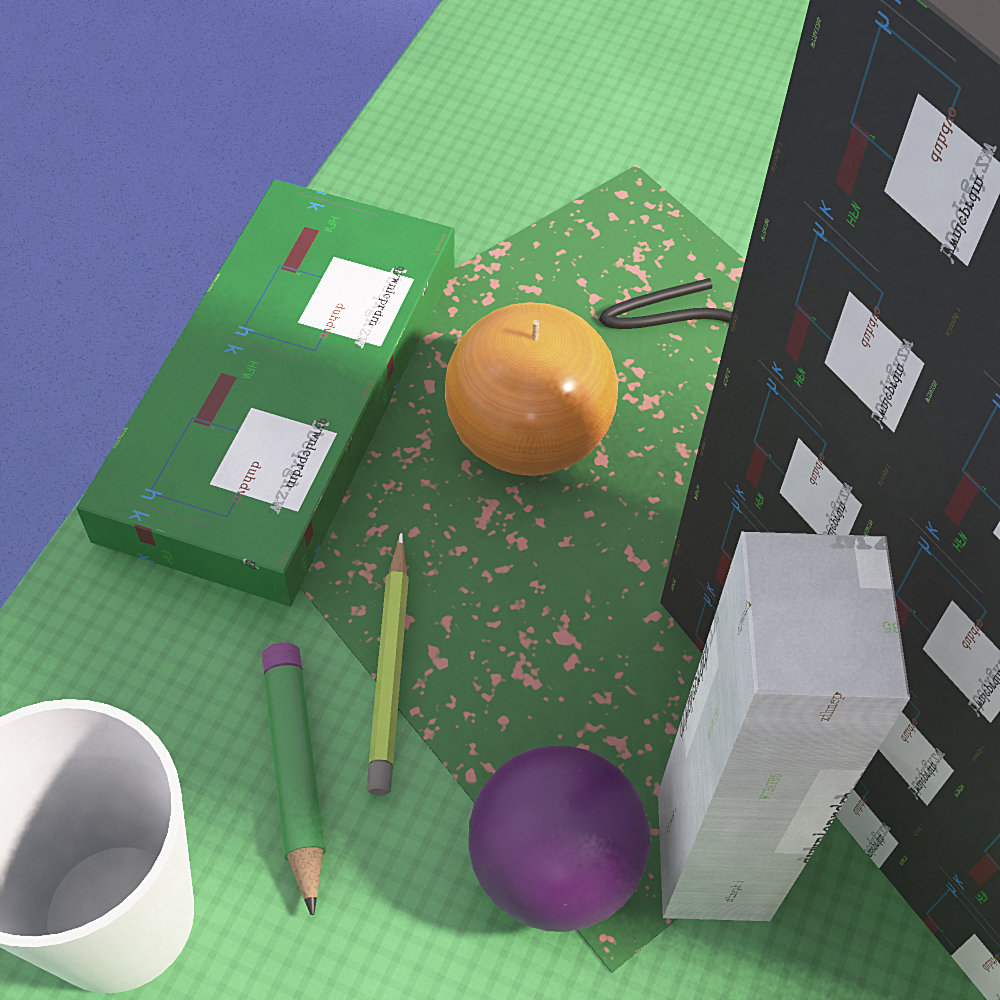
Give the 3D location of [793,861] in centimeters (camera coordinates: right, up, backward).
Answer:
(9.5, -11.7, -46.4)

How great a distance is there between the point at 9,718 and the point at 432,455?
235 millimetres

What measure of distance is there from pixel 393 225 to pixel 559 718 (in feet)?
0.810

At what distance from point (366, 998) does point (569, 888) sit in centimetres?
9.0

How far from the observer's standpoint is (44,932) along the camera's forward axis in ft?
1.656

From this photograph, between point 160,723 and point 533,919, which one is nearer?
point 533,919

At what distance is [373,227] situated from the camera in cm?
66.1

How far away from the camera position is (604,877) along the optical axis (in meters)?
0.474

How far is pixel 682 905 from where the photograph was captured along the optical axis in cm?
50.6

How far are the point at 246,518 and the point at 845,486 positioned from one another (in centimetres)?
25.3

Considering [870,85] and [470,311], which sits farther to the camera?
[470,311]

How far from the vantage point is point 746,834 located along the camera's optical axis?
444 millimetres

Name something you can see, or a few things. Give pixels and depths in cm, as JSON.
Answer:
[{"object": "box", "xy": [272, 393], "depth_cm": 60.8}, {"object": "cup", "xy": [91, 846], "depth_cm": 52.0}]

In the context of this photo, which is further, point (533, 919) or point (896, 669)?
point (533, 919)

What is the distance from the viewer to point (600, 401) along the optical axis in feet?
1.915

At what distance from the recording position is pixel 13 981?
0.503 m

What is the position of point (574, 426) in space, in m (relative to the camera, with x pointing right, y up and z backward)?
(0.030, 0.030, -0.579)

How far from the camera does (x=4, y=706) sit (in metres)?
0.560
